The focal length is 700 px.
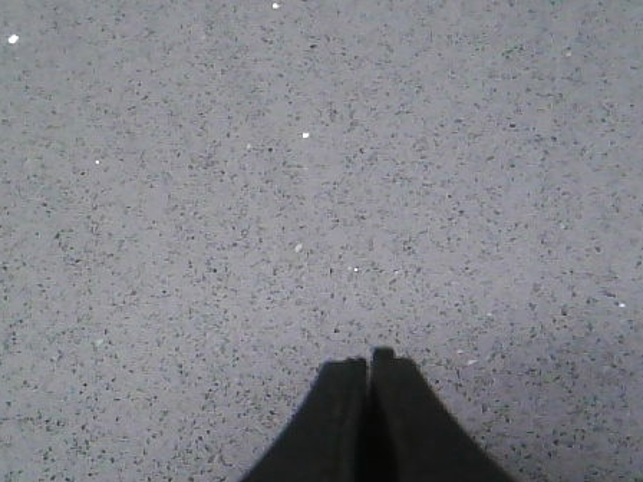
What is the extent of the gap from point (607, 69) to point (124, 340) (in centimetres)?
31.5

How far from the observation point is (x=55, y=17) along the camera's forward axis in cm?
51.5

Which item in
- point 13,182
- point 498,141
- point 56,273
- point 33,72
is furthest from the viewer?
point 33,72

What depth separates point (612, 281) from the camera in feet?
1.146

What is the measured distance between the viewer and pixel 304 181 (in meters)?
0.414

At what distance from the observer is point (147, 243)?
41.9 centimetres

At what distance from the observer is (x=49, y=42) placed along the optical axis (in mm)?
506

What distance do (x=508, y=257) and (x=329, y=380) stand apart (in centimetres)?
27.3

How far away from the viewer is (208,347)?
0.383 m

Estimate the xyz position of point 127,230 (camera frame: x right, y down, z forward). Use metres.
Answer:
(-0.114, -0.006, 0.426)

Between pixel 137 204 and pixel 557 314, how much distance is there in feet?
0.823

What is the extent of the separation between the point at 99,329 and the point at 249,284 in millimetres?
87

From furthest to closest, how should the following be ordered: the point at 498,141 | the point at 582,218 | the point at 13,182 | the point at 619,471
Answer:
the point at 13,182, the point at 498,141, the point at 582,218, the point at 619,471

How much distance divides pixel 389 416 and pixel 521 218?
0.295 meters

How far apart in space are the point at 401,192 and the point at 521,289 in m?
0.087

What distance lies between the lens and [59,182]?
1.481 feet

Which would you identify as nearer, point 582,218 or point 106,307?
point 582,218

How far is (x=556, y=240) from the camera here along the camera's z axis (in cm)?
36.5

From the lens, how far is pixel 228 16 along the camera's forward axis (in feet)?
1.579

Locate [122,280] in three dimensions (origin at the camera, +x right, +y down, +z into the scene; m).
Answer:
(-0.113, 0.023, 0.412)

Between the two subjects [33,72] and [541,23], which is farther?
[33,72]

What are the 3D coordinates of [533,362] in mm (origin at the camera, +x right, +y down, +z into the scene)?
(104, 60, 342)

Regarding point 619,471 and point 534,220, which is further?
point 534,220
